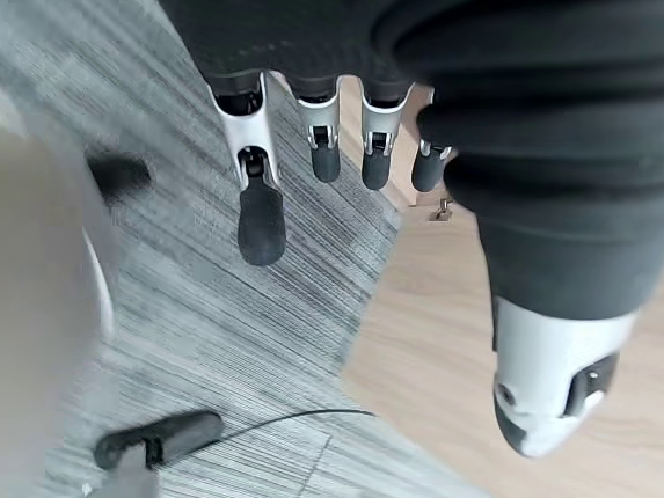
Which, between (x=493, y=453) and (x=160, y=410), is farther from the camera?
(x=160, y=410)

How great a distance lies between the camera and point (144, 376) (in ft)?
1.958

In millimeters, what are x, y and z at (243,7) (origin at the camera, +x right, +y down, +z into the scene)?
(-15, -41, 65)

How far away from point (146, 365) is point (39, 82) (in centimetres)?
43.2

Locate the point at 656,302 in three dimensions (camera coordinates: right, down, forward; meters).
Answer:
(0.356, 0.059, 0.382)

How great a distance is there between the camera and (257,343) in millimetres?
683

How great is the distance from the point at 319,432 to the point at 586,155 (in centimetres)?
81.5

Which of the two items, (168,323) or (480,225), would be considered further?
(168,323)

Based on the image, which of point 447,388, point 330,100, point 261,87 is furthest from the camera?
point 447,388

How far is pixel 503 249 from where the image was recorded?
0.059m

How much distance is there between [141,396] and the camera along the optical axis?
59.6 centimetres

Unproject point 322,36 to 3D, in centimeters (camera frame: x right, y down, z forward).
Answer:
(-0.2, -3.7, 6.6)

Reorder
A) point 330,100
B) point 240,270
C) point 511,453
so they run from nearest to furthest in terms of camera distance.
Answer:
point 330,100
point 511,453
point 240,270

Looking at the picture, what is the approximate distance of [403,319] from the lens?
687 millimetres

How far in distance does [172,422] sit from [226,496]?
0.188m

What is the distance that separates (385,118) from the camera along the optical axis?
15.6 cm

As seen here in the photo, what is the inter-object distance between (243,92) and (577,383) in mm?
108

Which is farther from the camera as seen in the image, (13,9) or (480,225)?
(13,9)

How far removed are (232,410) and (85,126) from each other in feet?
1.687

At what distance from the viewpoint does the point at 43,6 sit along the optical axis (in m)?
0.523

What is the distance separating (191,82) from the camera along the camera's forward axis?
2.021 feet

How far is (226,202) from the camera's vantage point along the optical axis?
2.128 feet

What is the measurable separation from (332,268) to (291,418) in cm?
31.3
